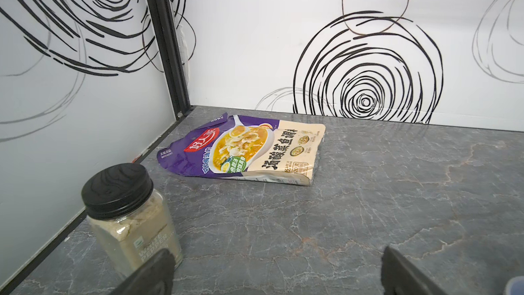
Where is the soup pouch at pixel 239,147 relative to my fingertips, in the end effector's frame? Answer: left 6.1 cm, then down 9.4 cm, then forward 23.8 cm
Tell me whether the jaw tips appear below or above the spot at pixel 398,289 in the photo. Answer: above
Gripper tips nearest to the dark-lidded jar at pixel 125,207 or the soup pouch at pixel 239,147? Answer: the dark-lidded jar
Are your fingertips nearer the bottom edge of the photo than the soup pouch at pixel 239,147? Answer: yes
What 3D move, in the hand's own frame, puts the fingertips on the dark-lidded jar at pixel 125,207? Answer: left 10.6 cm, then down 2.8 cm, then forward 5.4 cm
